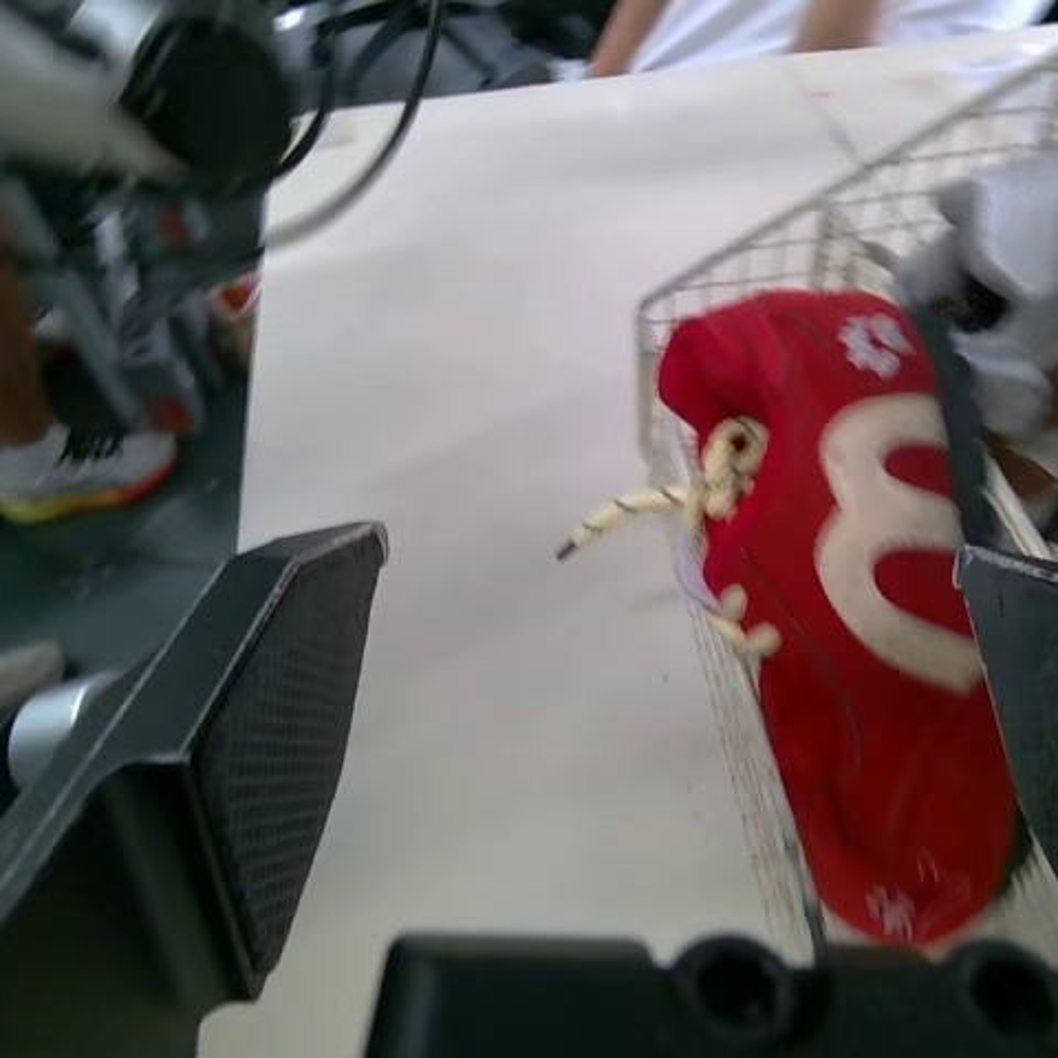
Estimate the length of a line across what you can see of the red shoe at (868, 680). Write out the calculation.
Actual size ≈ 15.7 cm
Opposite edges: (774, 293), (932, 939)
Size in the image = sqrt((932 - 774)^2 + (939 - 293)^2) = 665 px
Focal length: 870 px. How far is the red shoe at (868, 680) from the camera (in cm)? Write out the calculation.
Depth = focal length * actual size / size in the image = 870 * 15.7 / 665 = 20.5 cm
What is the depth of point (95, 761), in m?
0.06
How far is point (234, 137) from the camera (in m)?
0.27
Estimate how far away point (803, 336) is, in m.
0.20
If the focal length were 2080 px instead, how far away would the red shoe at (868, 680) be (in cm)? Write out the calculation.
Depth = focal length * actual size / size in the image = 2080 * 15.7 / 665 = 49.1 cm
